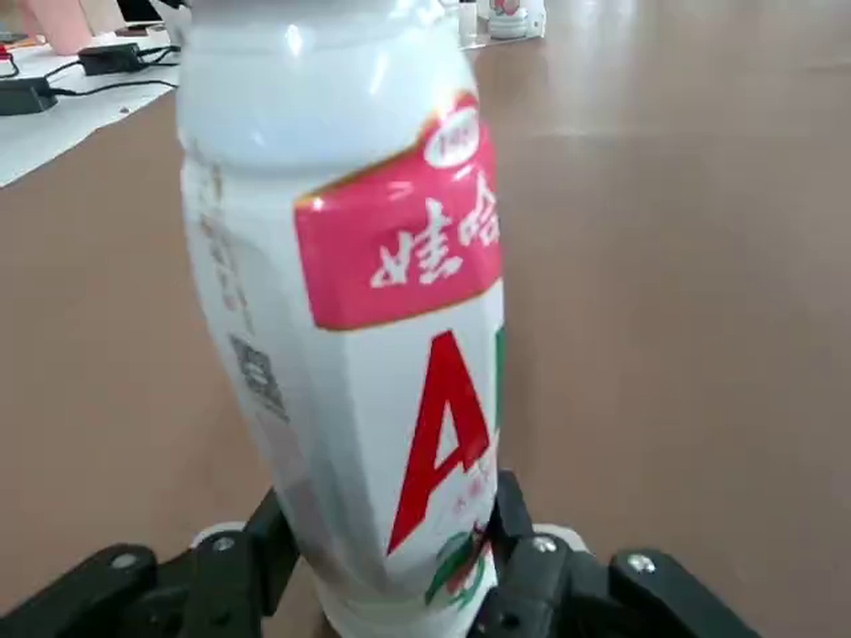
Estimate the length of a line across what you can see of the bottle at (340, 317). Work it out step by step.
True span ≈ 4.8 cm
Endpoints: (209, 326), (501, 308)
Span in the image = √((501 − 209)² + (326 − 308)²) = 293 px
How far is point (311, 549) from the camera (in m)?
0.117
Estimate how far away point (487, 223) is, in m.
0.075
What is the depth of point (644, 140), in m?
0.468
